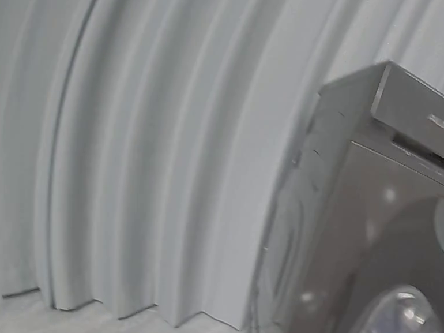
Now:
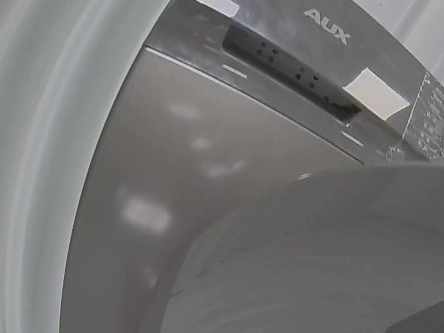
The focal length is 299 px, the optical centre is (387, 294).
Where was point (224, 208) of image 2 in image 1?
[390, 219]
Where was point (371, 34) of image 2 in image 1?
out of view
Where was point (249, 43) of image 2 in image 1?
[403, 138]
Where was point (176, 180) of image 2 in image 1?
[370, 207]
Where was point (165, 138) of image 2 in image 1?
[365, 187]
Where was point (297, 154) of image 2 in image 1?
[425, 191]
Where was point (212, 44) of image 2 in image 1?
[386, 140]
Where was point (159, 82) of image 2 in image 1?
[362, 160]
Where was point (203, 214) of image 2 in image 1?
[381, 222]
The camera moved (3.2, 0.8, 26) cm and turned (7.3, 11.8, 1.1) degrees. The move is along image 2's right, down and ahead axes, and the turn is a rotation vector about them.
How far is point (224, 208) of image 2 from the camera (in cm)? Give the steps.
In image 1: (390, 219)
Lens distortion: too large to triangulate
Depth ~ 20.9 cm
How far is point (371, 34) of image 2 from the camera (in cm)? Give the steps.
In image 1: out of view, so can't triangulate
Depth ~ 20.6 cm
